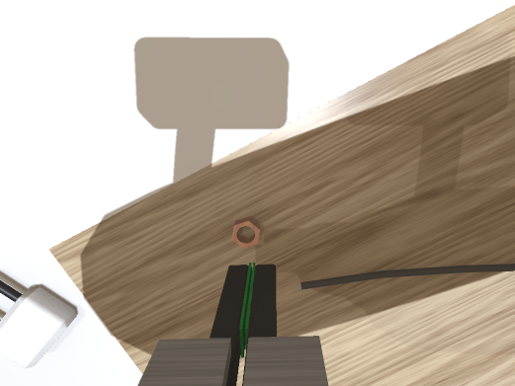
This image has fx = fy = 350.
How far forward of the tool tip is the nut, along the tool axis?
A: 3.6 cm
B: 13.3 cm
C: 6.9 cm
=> A
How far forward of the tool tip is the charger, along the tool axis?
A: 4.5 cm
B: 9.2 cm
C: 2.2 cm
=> C
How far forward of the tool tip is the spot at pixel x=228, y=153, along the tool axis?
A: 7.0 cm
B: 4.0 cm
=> B
